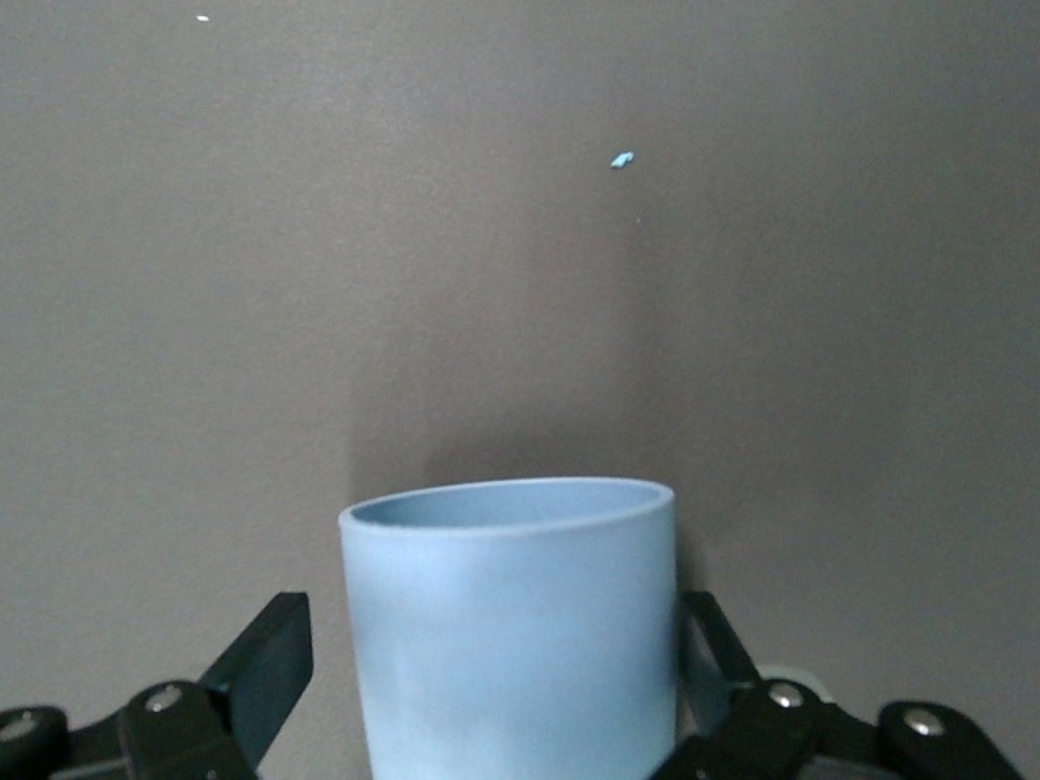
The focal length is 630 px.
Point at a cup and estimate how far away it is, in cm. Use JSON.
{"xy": [511, 602], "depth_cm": 11.5}
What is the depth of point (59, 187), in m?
0.21
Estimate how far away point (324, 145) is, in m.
0.21
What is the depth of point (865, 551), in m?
0.19
